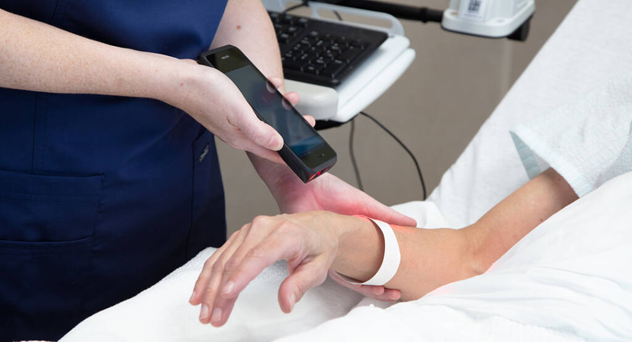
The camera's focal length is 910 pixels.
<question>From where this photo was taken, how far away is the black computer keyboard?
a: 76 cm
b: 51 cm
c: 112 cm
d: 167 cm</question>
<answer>d</answer>
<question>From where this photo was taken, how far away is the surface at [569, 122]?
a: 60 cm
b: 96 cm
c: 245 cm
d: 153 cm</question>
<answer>d</answer>
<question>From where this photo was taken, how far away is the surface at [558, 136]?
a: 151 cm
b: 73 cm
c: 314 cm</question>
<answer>a</answer>
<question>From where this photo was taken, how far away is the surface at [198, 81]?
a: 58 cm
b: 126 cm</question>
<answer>b</answer>
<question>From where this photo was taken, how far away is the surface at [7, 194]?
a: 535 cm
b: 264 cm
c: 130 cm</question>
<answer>c</answer>
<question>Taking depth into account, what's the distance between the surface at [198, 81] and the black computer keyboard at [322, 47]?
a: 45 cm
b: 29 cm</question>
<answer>a</answer>
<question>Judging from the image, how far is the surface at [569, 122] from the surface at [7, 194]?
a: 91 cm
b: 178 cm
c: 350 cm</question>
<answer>a</answer>
